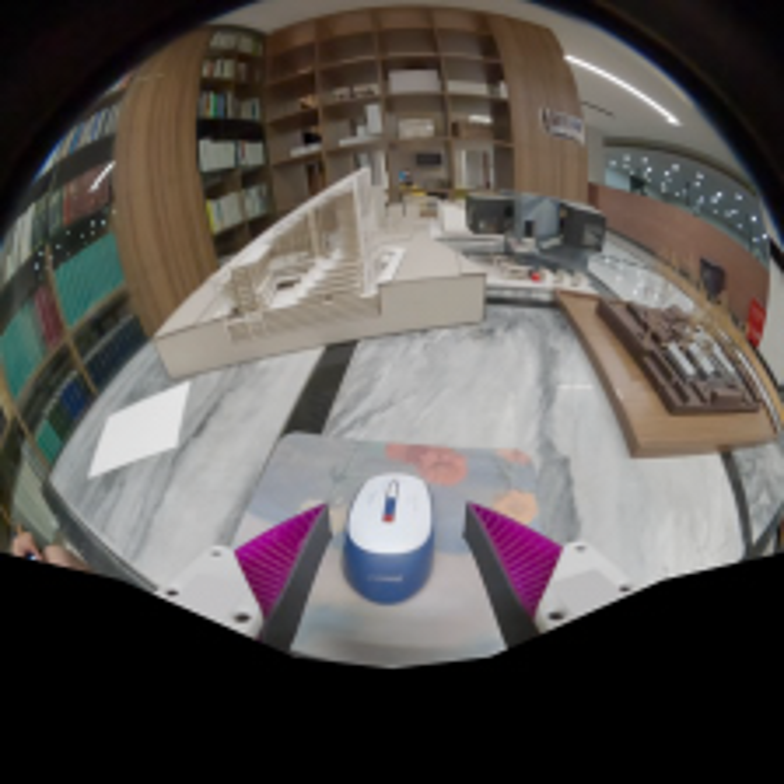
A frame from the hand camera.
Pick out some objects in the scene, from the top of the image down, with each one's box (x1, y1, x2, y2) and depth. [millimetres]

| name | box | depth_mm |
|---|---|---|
| white architectural model | [154, 168, 483, 378] | 402 |
| black computer monitor | [466, 192, 514, 234] | 609 |
| mouse pad | [234, 434, 539, 668] | 166 |
| blue and white computer mouse | [343, 472, 434, 606] | 188 |

